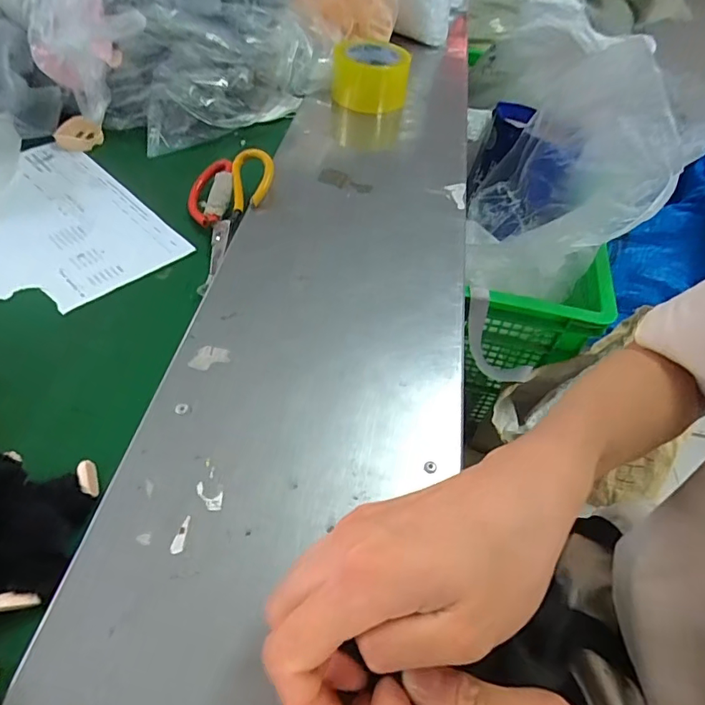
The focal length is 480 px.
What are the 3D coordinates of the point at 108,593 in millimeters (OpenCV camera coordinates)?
(-144, 142, 284)

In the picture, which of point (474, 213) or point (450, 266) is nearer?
point (450, 266)

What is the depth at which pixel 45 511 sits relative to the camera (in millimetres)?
315

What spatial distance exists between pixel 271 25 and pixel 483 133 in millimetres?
606

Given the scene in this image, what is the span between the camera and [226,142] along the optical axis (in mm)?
658

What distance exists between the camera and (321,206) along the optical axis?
53.1 cm

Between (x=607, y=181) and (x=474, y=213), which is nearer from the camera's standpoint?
(x=607, y=181)

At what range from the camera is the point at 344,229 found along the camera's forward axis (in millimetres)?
509

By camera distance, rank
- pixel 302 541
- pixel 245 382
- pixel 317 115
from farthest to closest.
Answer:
pixel 317 115, pixel 245 382, pixel 302 541

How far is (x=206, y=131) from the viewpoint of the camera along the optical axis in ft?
2.117

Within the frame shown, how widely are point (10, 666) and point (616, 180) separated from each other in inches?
36.12

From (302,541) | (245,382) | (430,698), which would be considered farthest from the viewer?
(245,382)

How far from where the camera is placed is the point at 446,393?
38.8cm

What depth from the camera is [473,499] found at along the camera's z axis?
0.203 meters

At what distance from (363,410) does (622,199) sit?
58.9cm

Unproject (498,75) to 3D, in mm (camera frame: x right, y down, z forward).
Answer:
(346, -654, 1137)

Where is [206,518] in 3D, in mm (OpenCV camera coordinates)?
(-96, 109, 317)

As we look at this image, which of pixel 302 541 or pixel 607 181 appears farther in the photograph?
pixel 607 181

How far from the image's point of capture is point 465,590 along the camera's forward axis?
6.97 inches

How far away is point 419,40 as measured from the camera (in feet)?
2.785

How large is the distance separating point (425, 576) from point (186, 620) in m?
0.178

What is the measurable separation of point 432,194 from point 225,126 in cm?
30.5

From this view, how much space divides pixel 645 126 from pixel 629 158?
0.048 m
